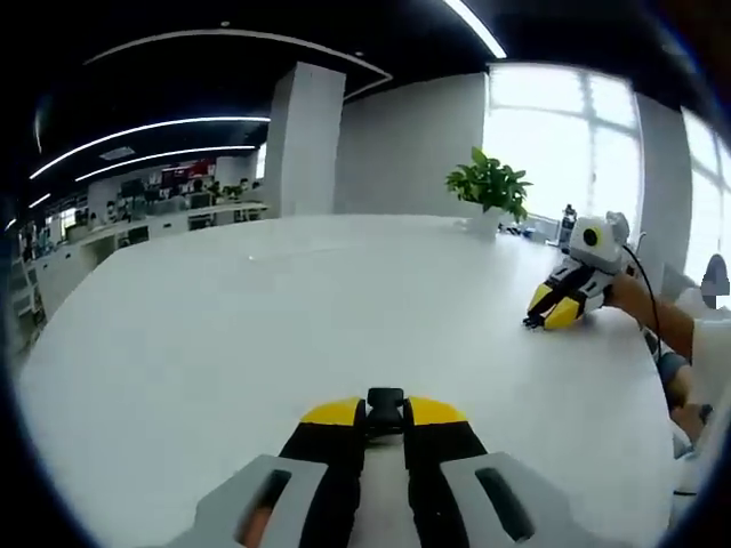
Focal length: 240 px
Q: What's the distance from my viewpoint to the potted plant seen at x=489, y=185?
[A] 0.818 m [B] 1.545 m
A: A
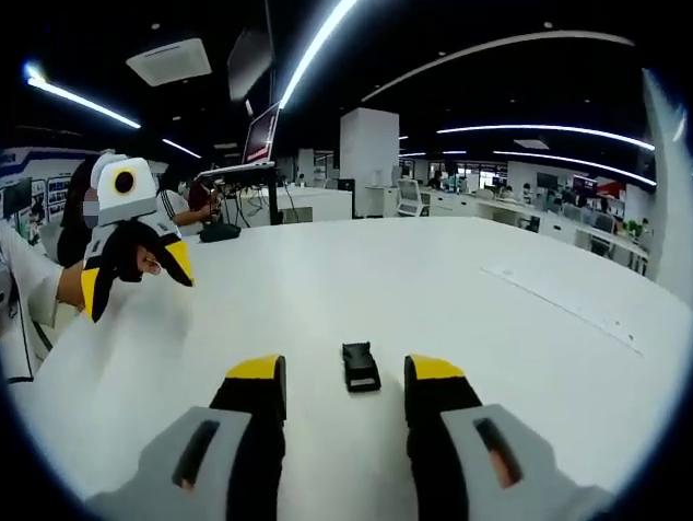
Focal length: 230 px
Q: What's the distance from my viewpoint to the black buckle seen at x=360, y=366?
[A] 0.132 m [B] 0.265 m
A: A
